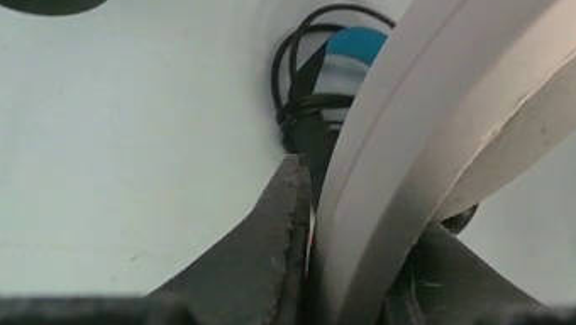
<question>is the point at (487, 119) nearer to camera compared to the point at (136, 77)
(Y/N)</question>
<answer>Y.</answer>
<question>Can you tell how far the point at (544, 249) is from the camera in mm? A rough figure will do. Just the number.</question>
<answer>755</answer>
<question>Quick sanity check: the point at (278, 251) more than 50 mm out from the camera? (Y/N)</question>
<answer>Y.</answer>
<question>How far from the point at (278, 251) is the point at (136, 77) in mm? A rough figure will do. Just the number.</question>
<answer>479</answer>
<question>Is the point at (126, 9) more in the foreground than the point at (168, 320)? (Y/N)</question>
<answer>N.</answer>
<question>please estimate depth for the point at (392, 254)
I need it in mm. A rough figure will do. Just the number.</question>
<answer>87</answer>
